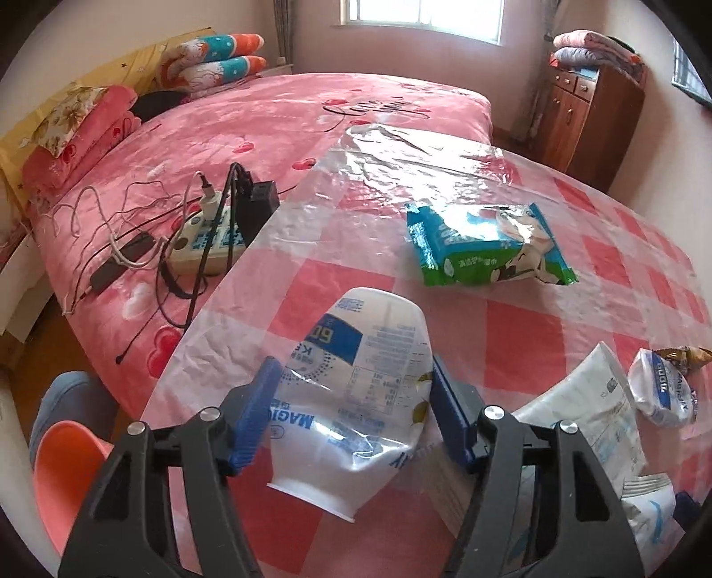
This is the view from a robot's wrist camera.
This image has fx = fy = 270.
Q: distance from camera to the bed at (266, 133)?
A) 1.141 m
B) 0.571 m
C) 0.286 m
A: B)
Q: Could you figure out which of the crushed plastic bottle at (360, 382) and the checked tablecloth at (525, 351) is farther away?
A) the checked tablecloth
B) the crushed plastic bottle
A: A)
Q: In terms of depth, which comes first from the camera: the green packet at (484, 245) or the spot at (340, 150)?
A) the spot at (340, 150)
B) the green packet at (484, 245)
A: B)
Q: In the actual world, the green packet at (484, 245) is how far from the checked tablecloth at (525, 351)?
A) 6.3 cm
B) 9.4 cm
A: A)
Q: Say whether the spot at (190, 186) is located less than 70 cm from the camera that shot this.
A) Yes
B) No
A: A)
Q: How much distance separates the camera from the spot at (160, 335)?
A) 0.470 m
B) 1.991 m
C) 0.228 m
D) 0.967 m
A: C)
